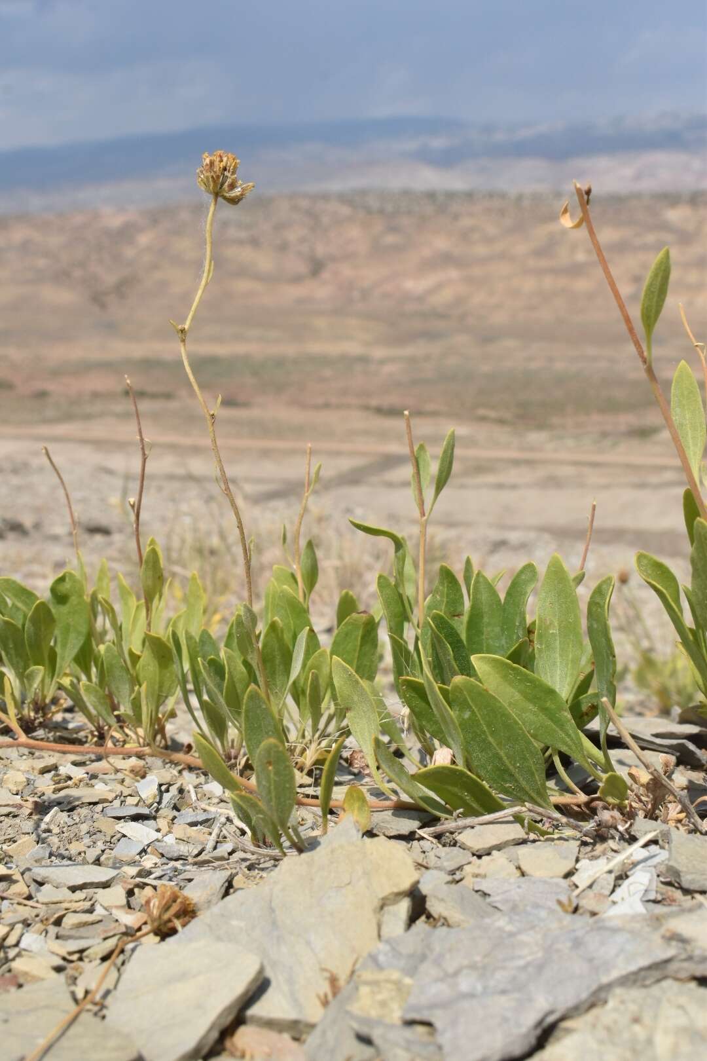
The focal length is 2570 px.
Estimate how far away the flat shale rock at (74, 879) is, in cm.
69.6
